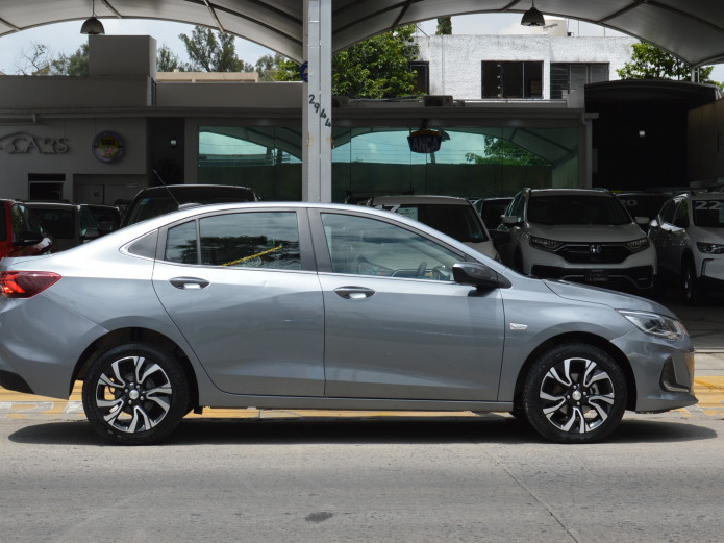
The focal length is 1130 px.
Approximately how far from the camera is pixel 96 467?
6667 millimetres

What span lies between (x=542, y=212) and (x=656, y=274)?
213 cm

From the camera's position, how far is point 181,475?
6.43 metres

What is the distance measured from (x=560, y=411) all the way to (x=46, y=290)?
3.36 meters

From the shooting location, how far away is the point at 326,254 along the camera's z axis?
7255mm

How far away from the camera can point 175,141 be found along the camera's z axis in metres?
35.1

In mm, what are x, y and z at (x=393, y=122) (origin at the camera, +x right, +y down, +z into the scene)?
(851, -4059, 30827)

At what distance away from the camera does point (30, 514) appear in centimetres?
555

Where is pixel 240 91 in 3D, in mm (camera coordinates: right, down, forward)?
(-4331, -6404, 40133)

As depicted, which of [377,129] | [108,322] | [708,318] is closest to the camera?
[108,322]

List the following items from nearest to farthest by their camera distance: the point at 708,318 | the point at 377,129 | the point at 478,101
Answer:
the point at 708,318, the point at 377,129, the point at 478,101

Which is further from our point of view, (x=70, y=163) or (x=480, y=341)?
(x=70, y=163)

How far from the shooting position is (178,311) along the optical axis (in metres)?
7.04

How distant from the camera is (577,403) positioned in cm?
726

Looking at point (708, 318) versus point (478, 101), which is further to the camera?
point (478, 101)

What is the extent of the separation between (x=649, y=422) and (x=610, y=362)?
5.14 feet

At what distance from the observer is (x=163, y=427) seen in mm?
7124

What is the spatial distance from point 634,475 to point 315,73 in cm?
798

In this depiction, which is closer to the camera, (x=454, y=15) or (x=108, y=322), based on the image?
(x=108, y=322)

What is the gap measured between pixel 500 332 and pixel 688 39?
95.2 ft

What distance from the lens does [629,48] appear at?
212 feet

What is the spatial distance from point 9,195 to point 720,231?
73.3 feet

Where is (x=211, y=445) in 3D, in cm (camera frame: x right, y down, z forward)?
(-99, 115, 745)
